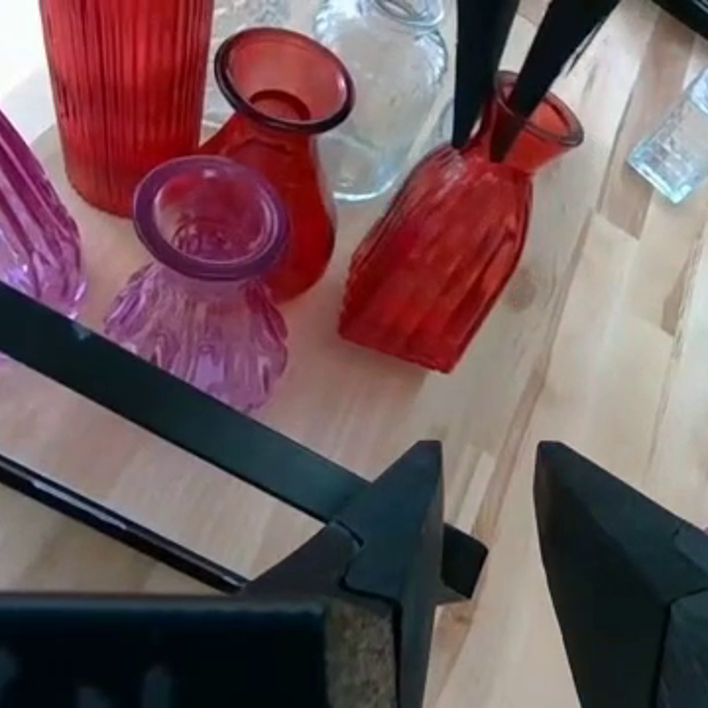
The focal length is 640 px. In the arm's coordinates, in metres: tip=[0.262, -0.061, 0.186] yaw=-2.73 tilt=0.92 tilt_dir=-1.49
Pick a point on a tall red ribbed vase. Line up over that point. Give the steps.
Tall red ribbed vase: pixel (128, 89)
Where the gripper would land: (287, 612)
Gap right in the picture ≈ -0.090 m
Gap up in the picture ≈ 0.145 m
Picture right, in the arm's axes = (cos(yaw), sin(yaw)) = (cos(-2.73), sin(-2.73)) = (-0.916, -0.400)
Picture up, in the arm's axes = (-sin(yaw), cos(yaw)) = (0.400, -0.916)
Move = gap right · picture right + gap up · picture up = -0.090 · (-0.916, -0.400) + 0.145 · (0.400, -0.916) = (0.140, -0.097) m
New position = tip + move = (0.262, -0.061) + (0.140, -0.097) = (0.402, -0.158) m
Length of the move = √(0.140² + (-0.097)²) = 0.170 m
Lined up already (within 0.02 m)? 0.170 ≥ 0.02, so no
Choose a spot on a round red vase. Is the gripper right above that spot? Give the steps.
Round red vase: pixel (278, 146)
Where the gripper would land: (287, 612)
Gap right in the picture ≈ -0.042 m
Gap up in the picture ≈ 0.120 m
Picture right, in the arm's axes = (cos(yaw), sin(yaw)) = (cos(-2.73), sin(-2.73)) = (-0.916, -0.400)
Picture up, in the arm's axes = (-sin(yaw), cos(yaw)) = (0.400, -0.916)
Move = gap right · picture right + gap up · picture up = -0.042 · (-0.916, -0.400) + 0.120 · (0.400, -0.916) = (0.086, -0.093) m
New position = tip + move = (0.262, -0.061) + (0.086, -0.093) = (0.348, -0.154) m
Length of the move = √(0.086² + (-0.093)²) = 0.127 m
Lined up (within 0.02 m)? 0.127 ≥ 0.02, so no
